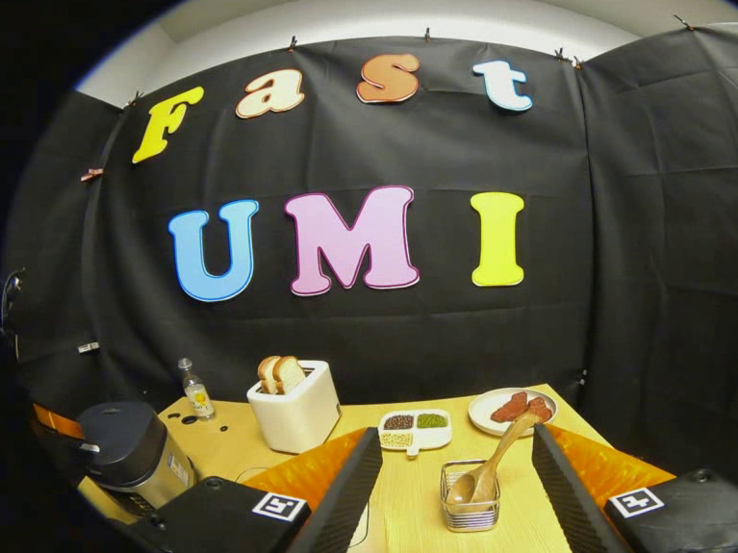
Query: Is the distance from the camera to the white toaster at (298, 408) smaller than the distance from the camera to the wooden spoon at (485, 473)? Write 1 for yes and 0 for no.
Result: 0
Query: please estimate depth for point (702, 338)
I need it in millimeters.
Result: Somewhere near 415 mm.
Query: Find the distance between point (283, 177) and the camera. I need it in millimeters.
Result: Maybe 839 mm.
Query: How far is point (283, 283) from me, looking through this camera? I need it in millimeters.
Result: Approximately 849 mm.
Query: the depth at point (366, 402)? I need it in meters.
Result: 0.854 m, roughly.
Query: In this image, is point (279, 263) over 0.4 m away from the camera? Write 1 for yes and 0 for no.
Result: 1
